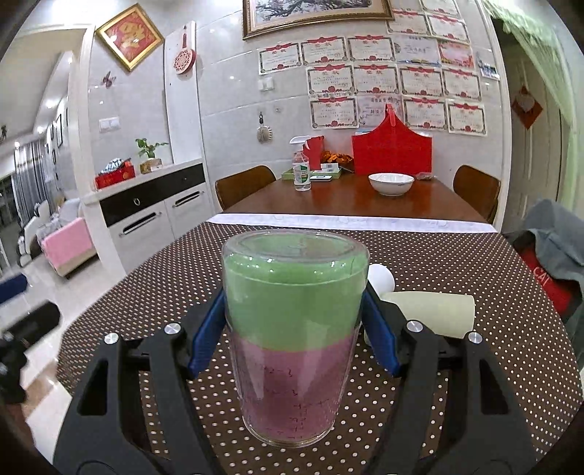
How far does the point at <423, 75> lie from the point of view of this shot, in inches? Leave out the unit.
36.1
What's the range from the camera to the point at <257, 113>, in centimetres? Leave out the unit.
133.9
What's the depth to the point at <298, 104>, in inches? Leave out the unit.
48.7
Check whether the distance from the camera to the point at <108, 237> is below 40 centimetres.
no
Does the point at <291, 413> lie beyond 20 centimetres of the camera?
no
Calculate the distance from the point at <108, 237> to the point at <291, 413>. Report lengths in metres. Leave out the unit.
1.284
